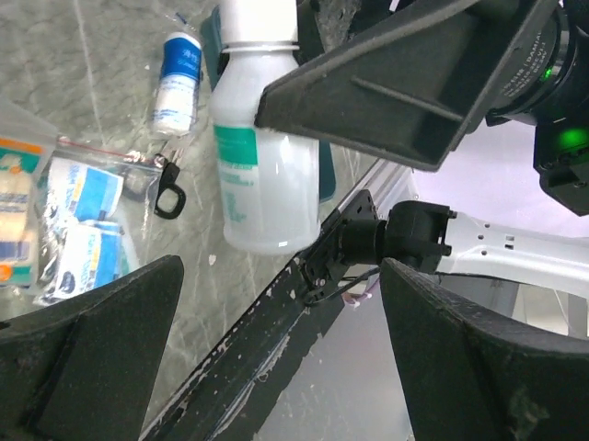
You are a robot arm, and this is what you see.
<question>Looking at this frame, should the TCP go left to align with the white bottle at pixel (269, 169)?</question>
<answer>yes</answer>
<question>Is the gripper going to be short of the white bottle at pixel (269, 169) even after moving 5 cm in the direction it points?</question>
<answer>no</answer>
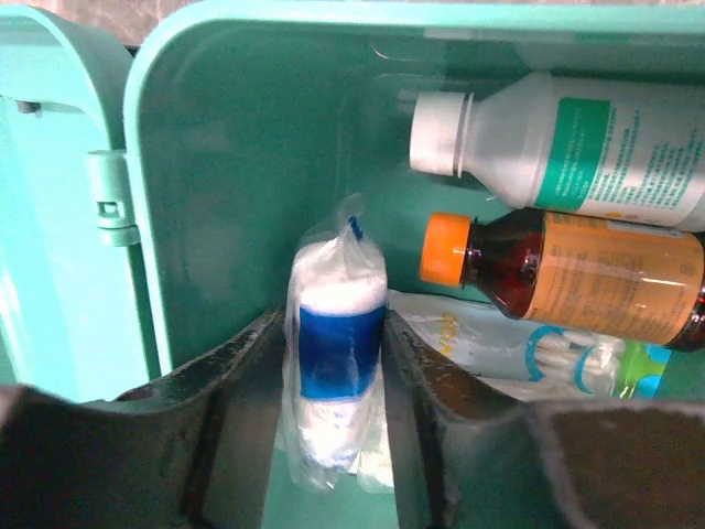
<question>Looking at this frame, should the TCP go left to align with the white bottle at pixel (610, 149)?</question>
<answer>no</answer>
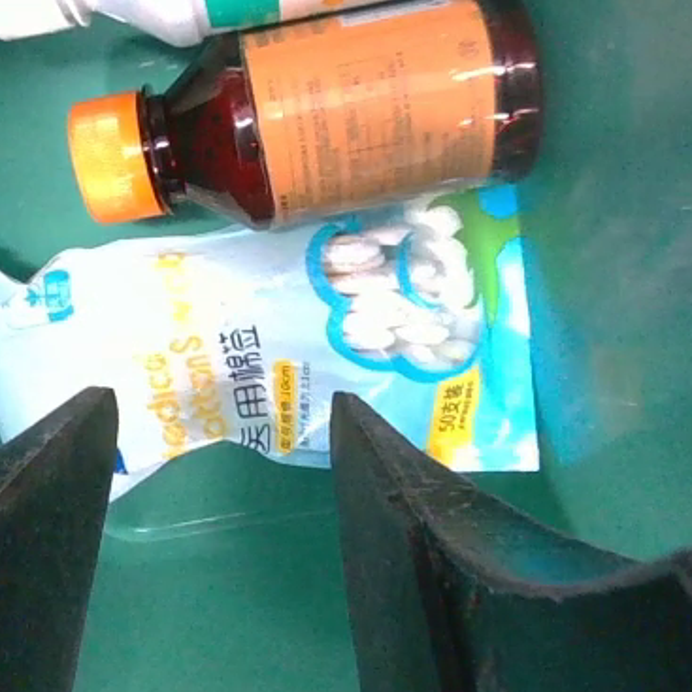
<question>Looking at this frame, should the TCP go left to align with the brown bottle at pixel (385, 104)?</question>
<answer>no</answer>
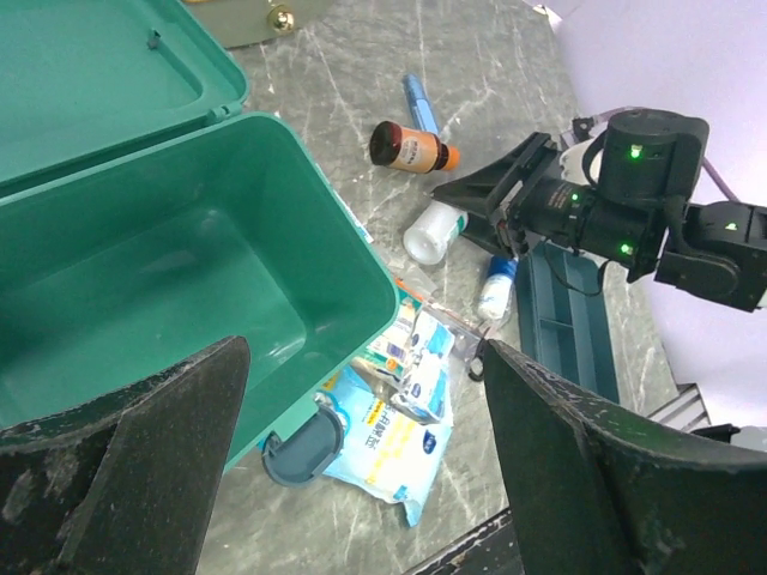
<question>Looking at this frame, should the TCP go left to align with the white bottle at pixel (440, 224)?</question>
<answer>no</answer>
